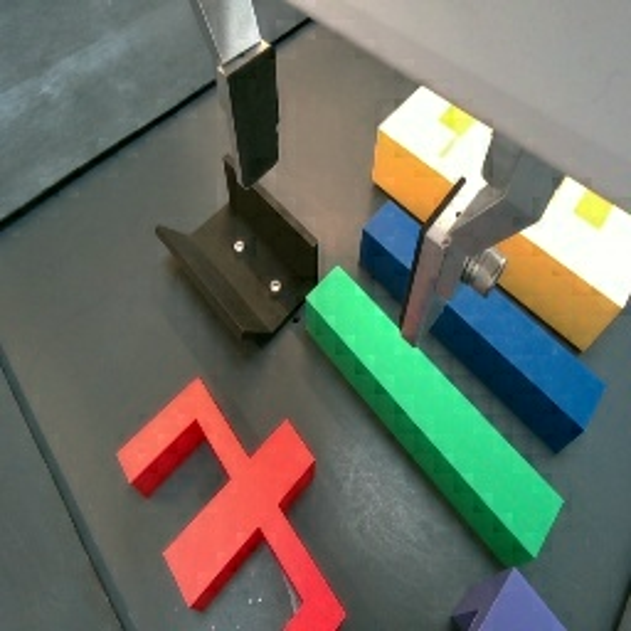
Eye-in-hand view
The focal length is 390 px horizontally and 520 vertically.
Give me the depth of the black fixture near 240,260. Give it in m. 0.361
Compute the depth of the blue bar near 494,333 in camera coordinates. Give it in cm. 29.1
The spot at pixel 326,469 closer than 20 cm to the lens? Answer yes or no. No.
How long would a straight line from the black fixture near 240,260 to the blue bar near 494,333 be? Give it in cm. 22.2
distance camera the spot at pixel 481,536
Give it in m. 0.263
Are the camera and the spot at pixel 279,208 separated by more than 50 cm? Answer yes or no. No.
